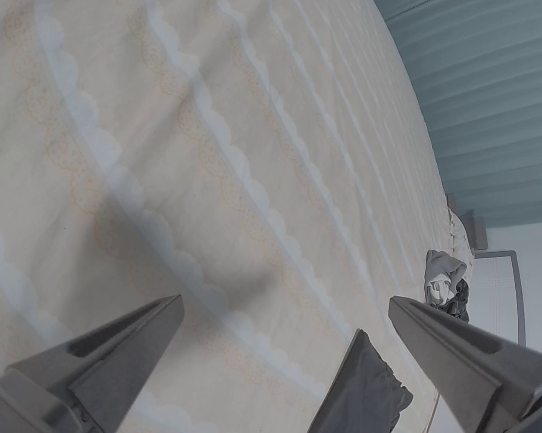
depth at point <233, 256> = 154 millimetres
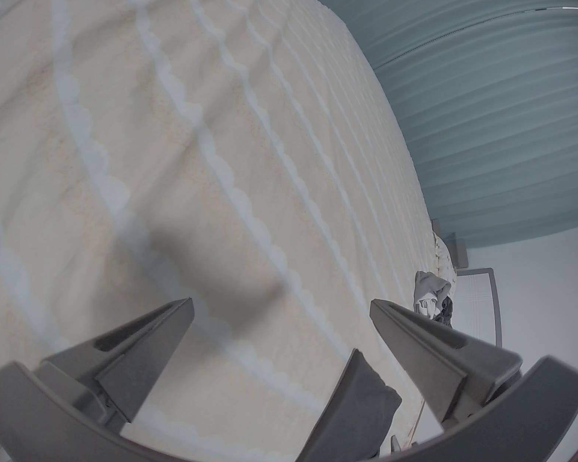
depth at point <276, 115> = 188 millimetres
